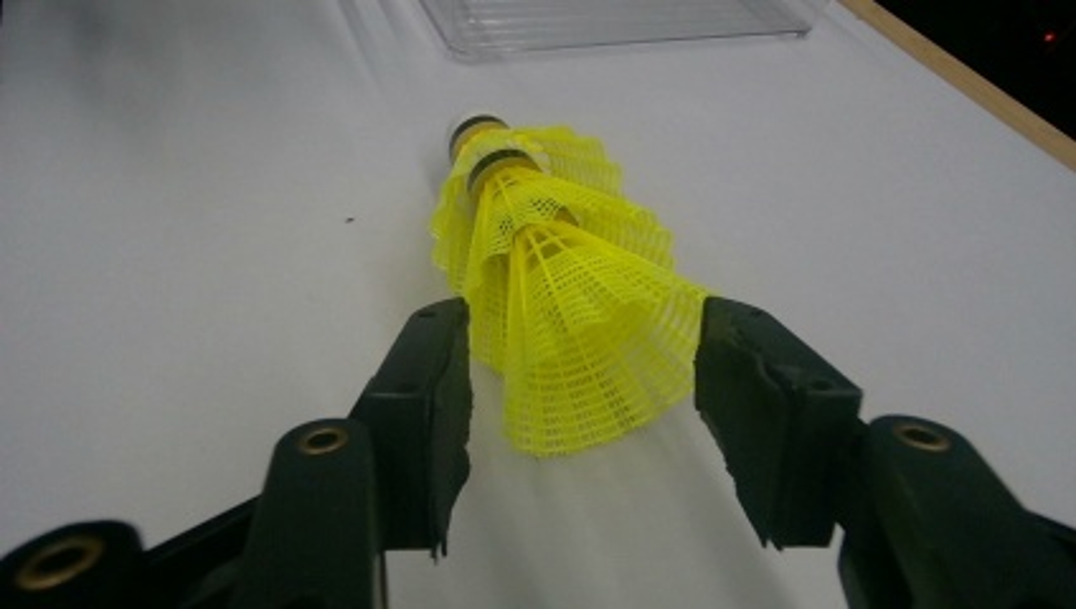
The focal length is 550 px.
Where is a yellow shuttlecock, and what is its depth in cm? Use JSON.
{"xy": [551, 252], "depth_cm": 14.4}
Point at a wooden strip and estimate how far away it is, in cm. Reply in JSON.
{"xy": [1018, 110], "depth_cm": 40.4}
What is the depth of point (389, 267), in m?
0.19
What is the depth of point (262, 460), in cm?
14.4
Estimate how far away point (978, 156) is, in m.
0.31
